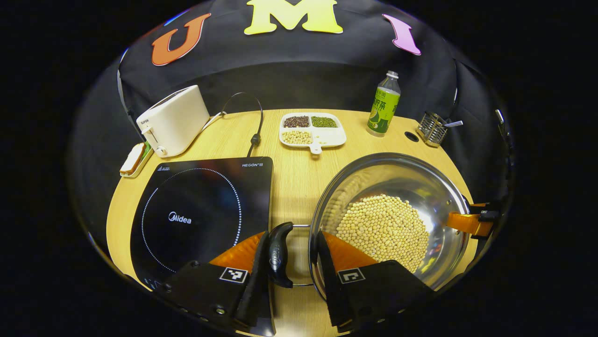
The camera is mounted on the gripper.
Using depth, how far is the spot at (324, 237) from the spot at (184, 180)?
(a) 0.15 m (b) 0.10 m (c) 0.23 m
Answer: (c)
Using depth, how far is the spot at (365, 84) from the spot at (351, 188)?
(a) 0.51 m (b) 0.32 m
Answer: (a)
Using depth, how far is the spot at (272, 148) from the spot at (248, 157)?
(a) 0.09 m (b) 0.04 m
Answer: (a)
